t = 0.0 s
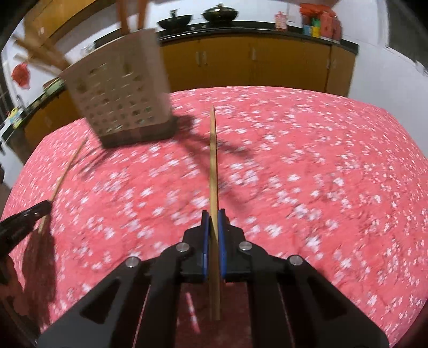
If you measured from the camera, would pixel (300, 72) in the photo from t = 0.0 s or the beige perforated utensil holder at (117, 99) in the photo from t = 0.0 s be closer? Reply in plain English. Looks like the beige perforated utensil holder at (117, 99) in the photo from t = 0.0 s.
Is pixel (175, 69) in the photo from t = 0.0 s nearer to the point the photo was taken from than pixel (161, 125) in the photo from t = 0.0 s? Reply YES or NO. NO
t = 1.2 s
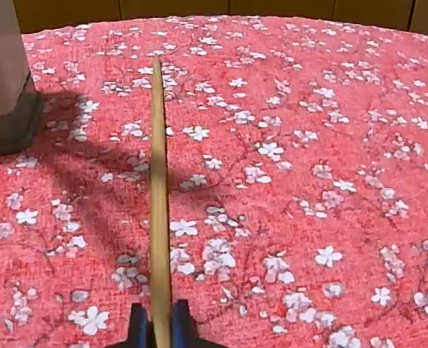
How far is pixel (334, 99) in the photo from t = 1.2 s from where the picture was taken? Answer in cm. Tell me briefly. Roughly 23.5 cm from the viewpoint.
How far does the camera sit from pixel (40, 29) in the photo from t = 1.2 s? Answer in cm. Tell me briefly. Maybe 120.0 cm.
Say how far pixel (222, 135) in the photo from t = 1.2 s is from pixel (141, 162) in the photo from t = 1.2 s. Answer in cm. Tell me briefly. About 4.5 cm, straight-line.
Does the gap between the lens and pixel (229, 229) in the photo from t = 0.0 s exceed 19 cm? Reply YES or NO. NO
